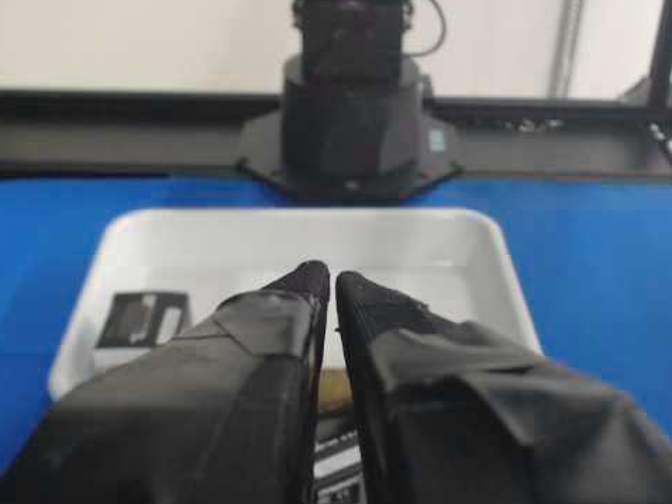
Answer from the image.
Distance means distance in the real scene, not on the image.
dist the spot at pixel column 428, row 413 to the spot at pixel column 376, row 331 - 1.0 in
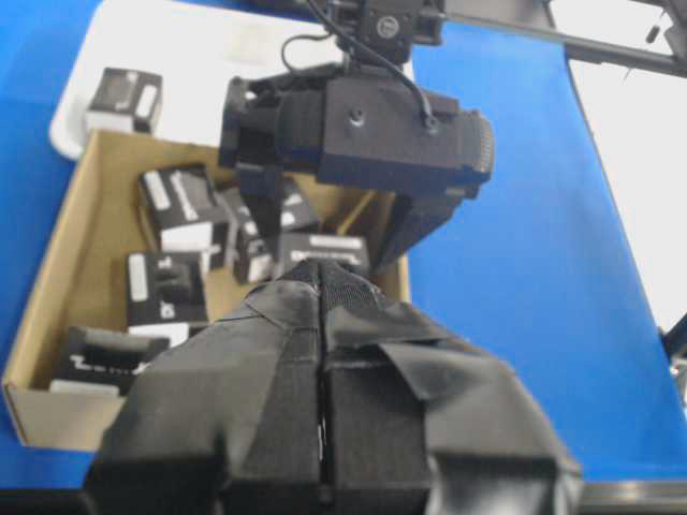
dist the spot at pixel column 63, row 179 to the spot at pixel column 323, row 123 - 11.1 in
